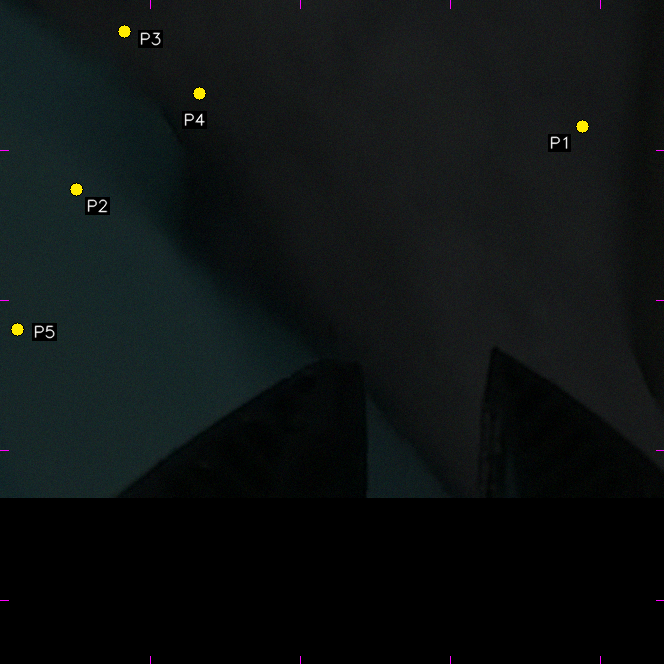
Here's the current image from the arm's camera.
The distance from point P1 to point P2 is 10.0 cm.
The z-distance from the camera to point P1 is 21.6 cm.
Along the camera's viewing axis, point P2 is 20.2 cm out.
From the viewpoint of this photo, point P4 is 22.1 cm away.
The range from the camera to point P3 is 22.0 cm.
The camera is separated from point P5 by 21.0 cm.
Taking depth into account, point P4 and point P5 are 5.8 cm apart.
